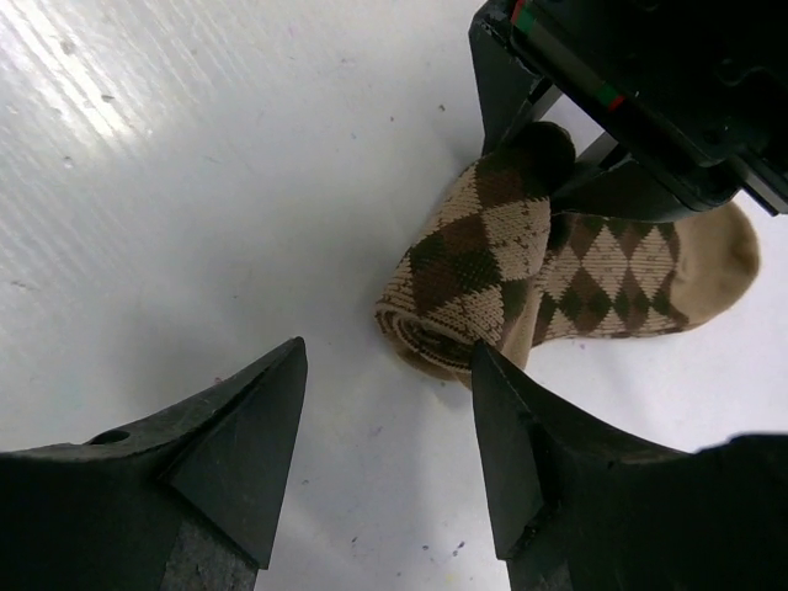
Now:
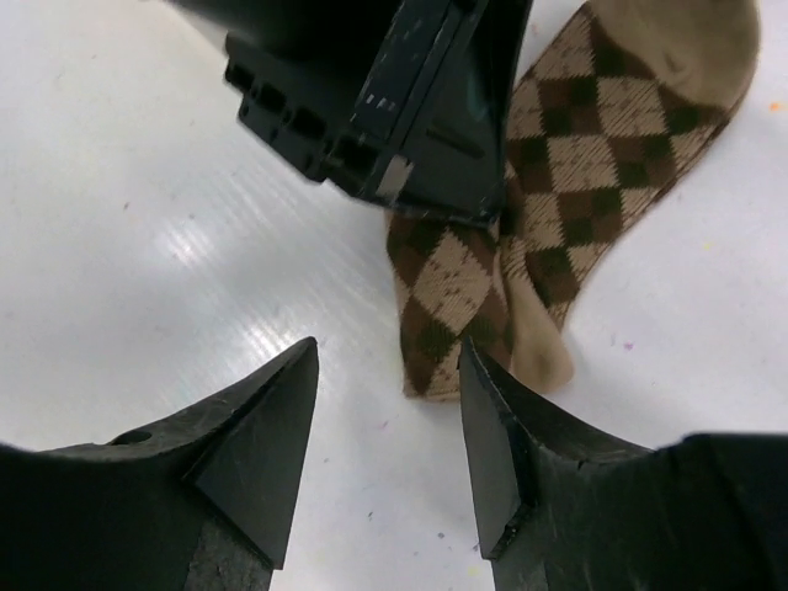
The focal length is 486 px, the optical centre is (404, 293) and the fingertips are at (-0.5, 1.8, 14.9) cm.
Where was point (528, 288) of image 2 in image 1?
[537, 307]
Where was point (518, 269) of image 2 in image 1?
[540, 285]
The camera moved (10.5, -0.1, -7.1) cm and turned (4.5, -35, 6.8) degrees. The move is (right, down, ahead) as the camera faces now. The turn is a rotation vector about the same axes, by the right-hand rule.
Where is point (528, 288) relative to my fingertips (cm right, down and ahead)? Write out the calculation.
Same point in image 1: (537, 307)
Lens distortion: small
Without the rotation = (537, 307) rotated by (-4.5, 35, -6.8) degrees = (995, 315)
Disparity in x = 995 - 528 = 467 px
Pixels from centre = 995 - 404 = 591 px
Depth = (focal length × move right - pixels from centre × move ahead) / disparity = (486 × 10.5 - 591 × (-7.1)) / 467 = (5103 - (-4196.1)) / 467 = 9299.1 / 467 = 19.9 cm
Right of the camera = (x - centre x) × depth / focal length = (528 - 404) × 19.9 / 486 = 5.1 cm
Down from the camera = (y - centre y) × depth / focal length = (288 - 293) × 19.9 / 486 = -0.2 cm
From the fingertips = (right, down, depth) - fingertips = (5.1, -0.2, 19.9) - (-0.5, 1.8, 14.9) = (5.6, -2.0, 5.0) cm
Between the fingers? no
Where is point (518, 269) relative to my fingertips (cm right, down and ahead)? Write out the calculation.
Same point in image 1: (540, 285)
Lens distortion: small
Without the rotation = (540, 285) rotated by (-4.5, 35, -6.8) degrees = (995, 282)
Disparity in x = 995 - 518 = 477 px
Pixels from centre = 995 - 404 = 591 px
Depth = (focal length × move right - pixels from centre × move ahead) / disparity = (486 × 10.5 - 591 × (-7.1)) / 477 = (5103 - (-4196.1)) / 477 = 9299.1 / 477 = 19.5 cm
Right of the camera = (x - centre x) × depth / focal length = (518 - 404) × 19.5 / 486 = 4.6 cm
Down from the camera = (y - centre y) × depth / focal length = (269 - 293) × 19.5 / 486 = -1.0 cm
From the fingertips = (right, down, depth) - fingertips = (4.6, -1.0, 19.5) - (-0.5, 1.8, 14.9) = (5.1, -2.8, 4.6) cm
Between the fingers? no
